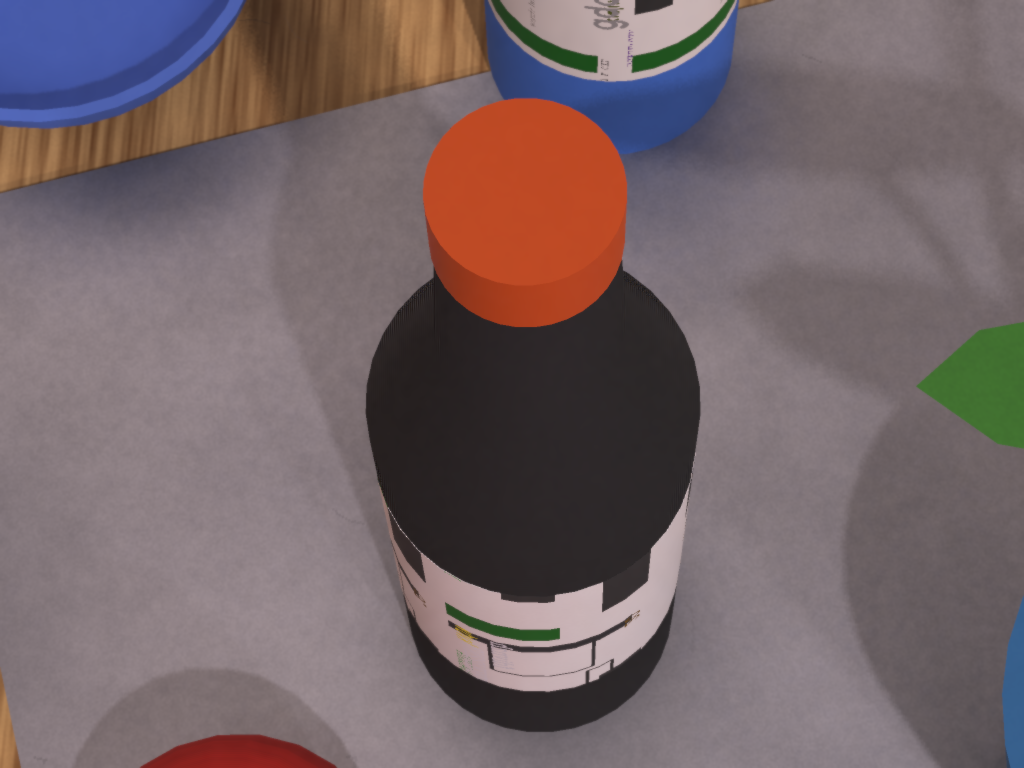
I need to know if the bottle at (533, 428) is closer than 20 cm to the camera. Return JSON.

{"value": false}

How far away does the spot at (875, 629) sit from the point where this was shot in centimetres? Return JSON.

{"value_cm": 61.3}

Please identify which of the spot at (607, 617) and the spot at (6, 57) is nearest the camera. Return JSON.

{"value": "spot at (607, 617)"}

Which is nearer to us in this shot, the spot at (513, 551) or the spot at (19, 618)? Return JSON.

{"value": "spot at (513, 551)"}

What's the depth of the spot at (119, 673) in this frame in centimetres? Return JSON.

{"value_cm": 61.3}

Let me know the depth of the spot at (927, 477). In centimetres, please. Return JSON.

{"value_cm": 62.5}

